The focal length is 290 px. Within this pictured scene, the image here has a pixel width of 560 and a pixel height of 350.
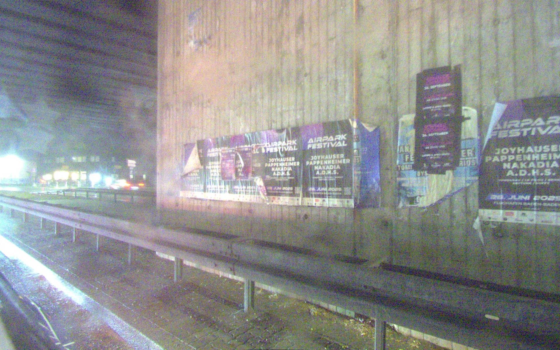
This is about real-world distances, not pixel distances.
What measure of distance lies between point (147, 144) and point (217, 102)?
5.38ft

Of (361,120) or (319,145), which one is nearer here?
(361,120)

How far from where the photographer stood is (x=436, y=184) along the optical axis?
2317 mm

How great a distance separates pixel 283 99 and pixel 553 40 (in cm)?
222

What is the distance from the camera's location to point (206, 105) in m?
4.23

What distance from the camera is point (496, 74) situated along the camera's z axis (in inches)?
82.0

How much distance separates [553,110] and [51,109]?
62.0ft

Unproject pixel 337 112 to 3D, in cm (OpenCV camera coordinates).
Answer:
(61, -59, 286)

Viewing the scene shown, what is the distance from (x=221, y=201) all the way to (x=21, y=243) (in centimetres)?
522

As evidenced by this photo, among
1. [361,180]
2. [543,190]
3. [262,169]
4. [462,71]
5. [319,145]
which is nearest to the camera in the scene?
[543,190]

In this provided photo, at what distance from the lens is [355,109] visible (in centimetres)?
277

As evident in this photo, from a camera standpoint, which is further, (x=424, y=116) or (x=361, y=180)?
(x=361, y=180)

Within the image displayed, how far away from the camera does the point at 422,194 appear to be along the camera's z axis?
2381 mm

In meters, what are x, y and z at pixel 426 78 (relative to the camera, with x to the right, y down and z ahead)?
(1.21, -0.74, 2.32)

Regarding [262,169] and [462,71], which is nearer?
[462,71]

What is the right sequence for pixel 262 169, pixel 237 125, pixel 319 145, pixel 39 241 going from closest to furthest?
pixel 319 145
pixel 262 169
pixel 237 125
pixel 39 241

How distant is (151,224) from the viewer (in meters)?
8.68

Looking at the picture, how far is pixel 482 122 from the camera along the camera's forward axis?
2.15m

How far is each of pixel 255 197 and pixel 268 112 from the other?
3.28ft

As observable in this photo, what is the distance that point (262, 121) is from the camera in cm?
351

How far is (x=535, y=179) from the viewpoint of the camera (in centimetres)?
191

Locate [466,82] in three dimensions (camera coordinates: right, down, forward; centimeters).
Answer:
(143, -66, 217)

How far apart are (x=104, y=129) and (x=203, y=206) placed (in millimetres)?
20282
